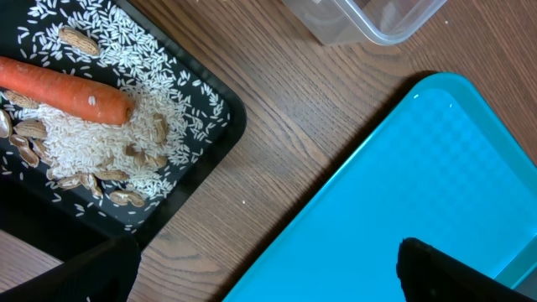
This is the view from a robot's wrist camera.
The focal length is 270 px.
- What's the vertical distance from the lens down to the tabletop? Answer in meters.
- It's 0.253 m up.
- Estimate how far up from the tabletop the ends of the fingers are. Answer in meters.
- The drop is 0.169 m.
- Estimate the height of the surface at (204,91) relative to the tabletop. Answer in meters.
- It's 0.000 m up.
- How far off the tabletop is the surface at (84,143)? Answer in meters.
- It's 0.016 m up.
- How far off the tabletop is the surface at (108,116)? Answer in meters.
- It's 0.032 m up.
